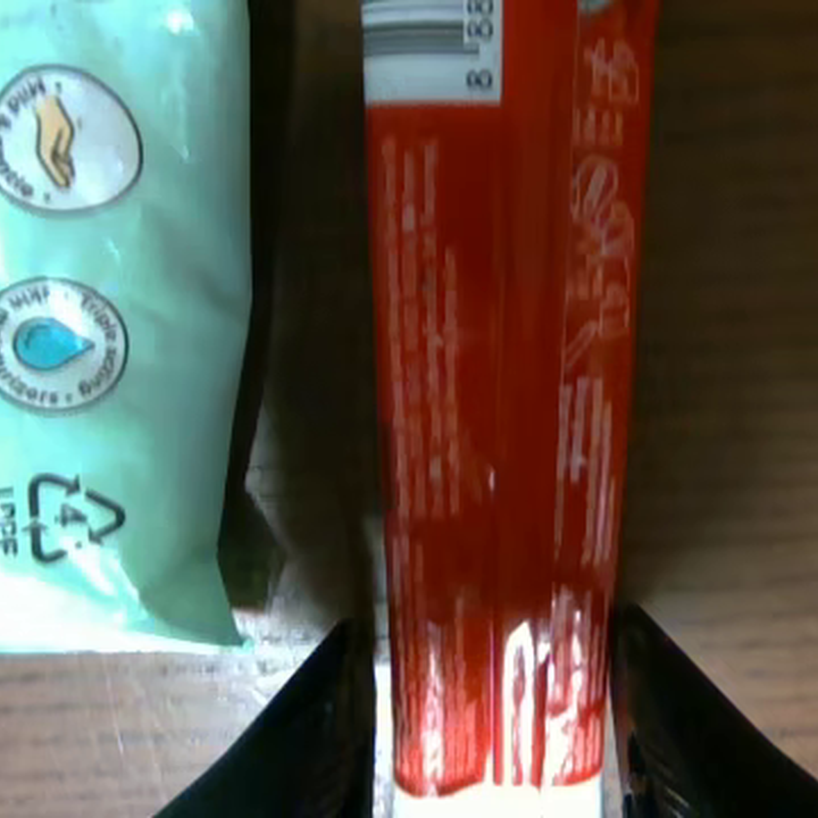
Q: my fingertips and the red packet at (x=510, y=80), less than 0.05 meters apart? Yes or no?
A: no
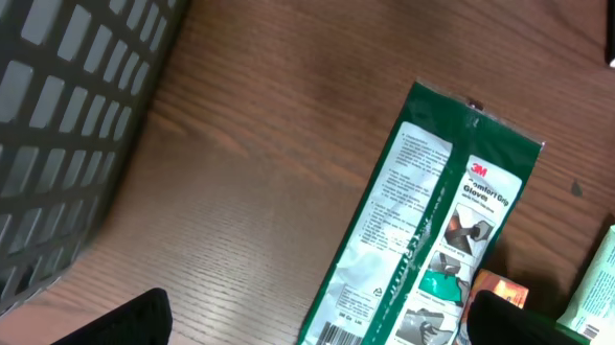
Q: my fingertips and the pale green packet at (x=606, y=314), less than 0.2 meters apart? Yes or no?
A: no
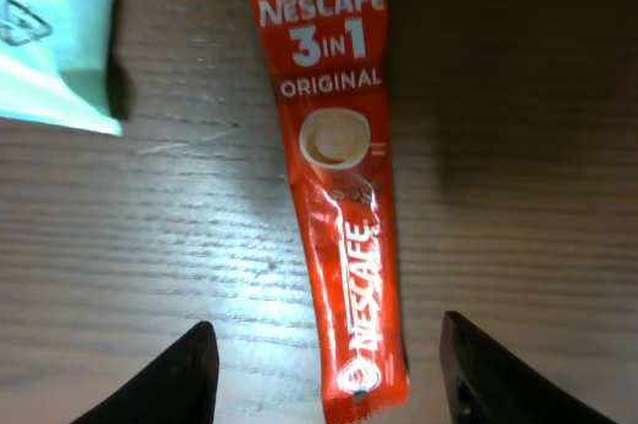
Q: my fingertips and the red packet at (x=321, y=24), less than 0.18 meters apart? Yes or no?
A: yes
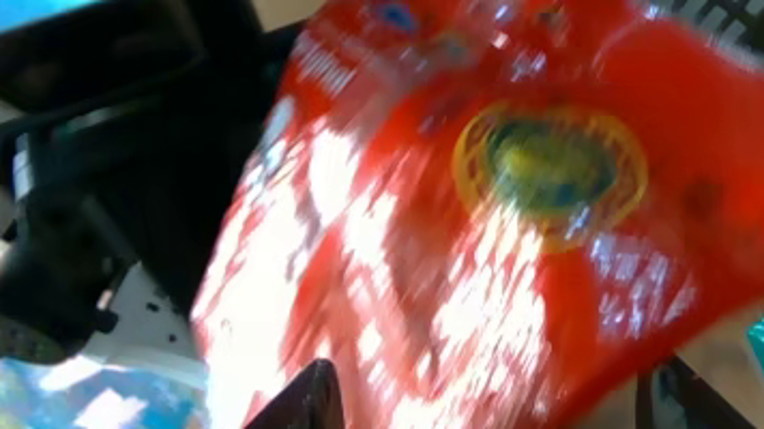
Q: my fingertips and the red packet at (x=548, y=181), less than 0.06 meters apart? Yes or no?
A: yes
